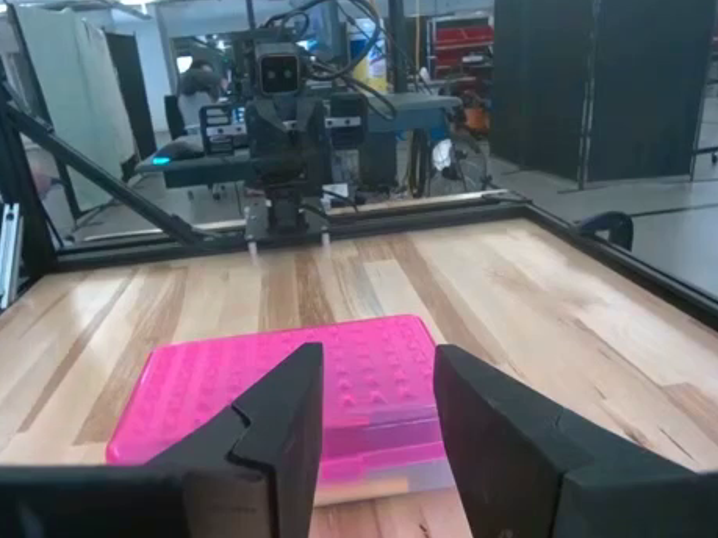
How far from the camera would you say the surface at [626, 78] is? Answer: 399.9 centimeters.
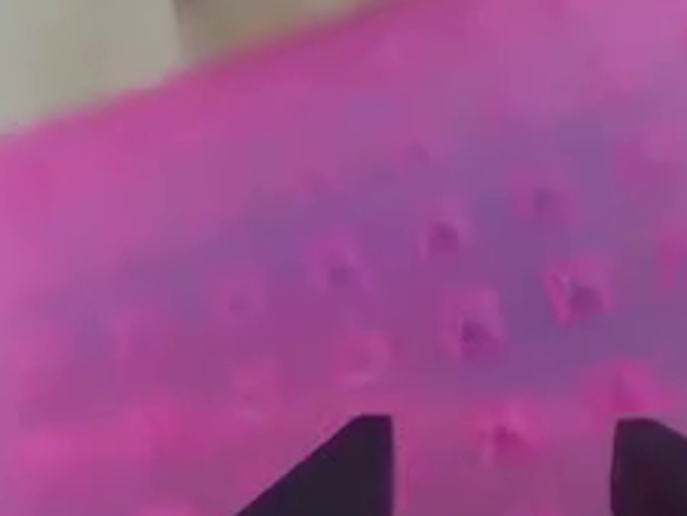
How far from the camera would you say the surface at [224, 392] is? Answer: 15.3 centimeters.
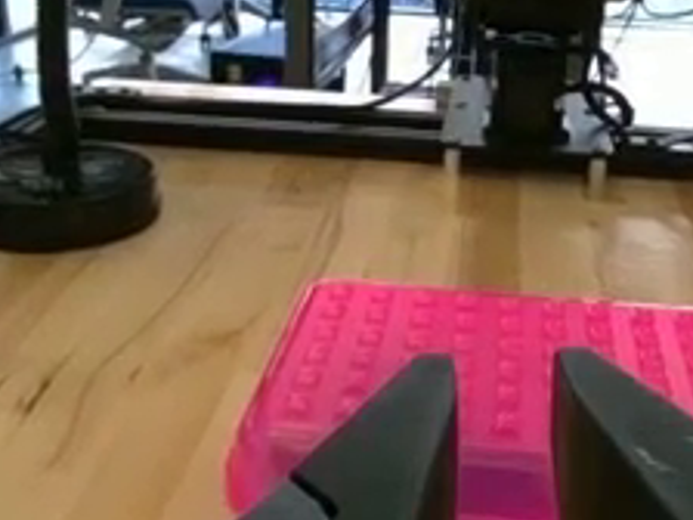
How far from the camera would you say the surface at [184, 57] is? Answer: 344.9 centimeters.
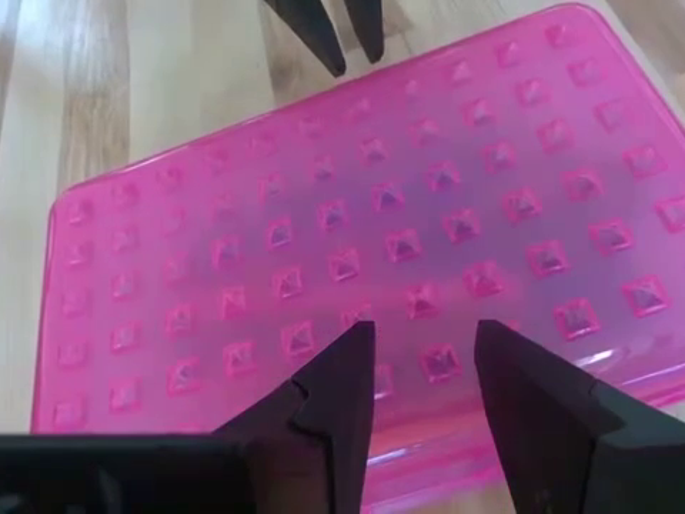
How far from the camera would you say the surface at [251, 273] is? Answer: 14.3 centimeters.
